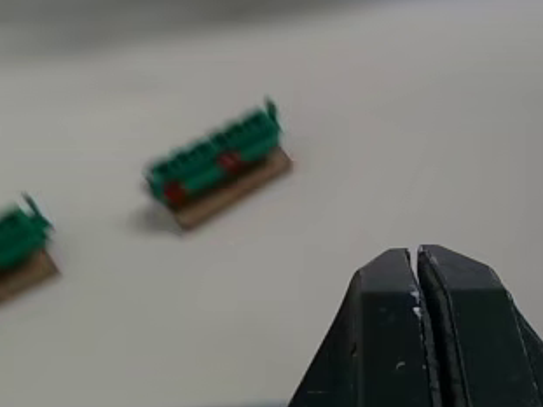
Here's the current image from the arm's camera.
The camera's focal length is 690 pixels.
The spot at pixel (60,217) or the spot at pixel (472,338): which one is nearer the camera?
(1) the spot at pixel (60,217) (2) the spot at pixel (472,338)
2
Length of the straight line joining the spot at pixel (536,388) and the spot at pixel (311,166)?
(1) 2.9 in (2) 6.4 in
2
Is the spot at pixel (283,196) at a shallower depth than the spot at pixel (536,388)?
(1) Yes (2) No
2
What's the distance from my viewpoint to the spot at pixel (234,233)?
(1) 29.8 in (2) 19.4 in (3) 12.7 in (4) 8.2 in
4
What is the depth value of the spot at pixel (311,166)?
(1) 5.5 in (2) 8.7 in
2
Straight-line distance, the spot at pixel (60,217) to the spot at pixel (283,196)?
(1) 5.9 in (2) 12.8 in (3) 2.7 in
3
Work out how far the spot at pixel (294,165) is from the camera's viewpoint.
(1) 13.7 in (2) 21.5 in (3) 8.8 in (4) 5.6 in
3
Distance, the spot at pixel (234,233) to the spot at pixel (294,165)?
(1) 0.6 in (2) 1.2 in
2
